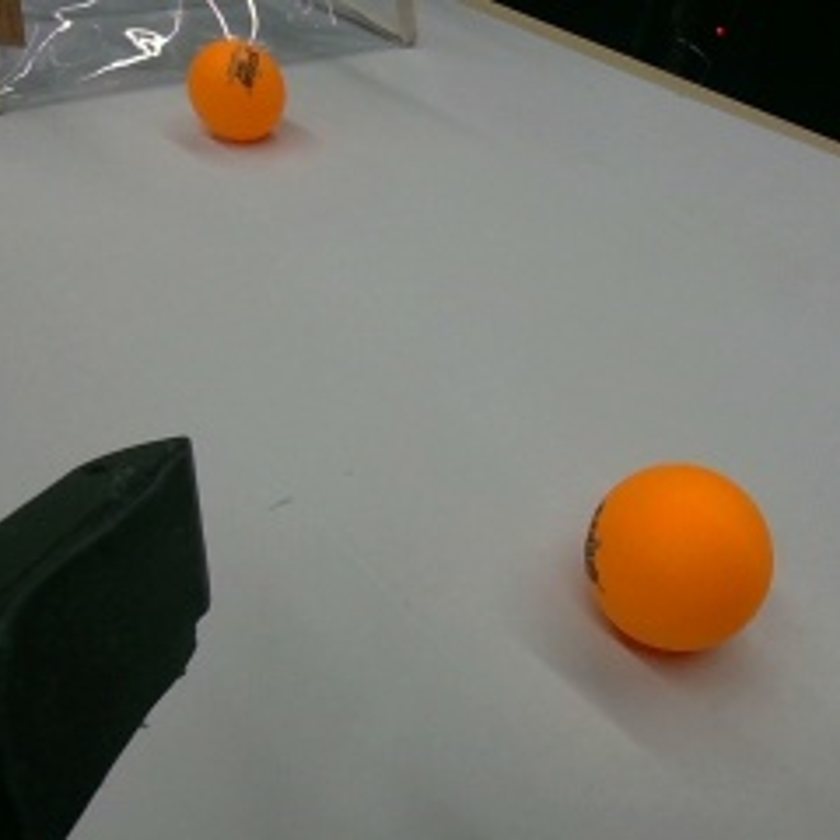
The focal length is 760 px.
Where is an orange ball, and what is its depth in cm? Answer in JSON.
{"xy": [236, 82], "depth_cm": 30.8}
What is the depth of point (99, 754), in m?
0.065
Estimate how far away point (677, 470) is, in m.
0.166
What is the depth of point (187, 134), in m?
0.331
